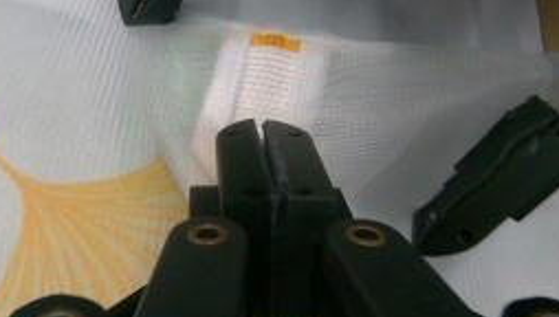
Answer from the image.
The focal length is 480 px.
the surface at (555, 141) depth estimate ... 0.105 metres.
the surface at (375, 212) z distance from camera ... 0.129 metres.
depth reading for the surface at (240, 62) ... 0.136 metres.
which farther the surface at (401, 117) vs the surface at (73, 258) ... The surface at (401, 117).
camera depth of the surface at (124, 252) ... 0.111 metres.
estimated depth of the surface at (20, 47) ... 0.122 metres.
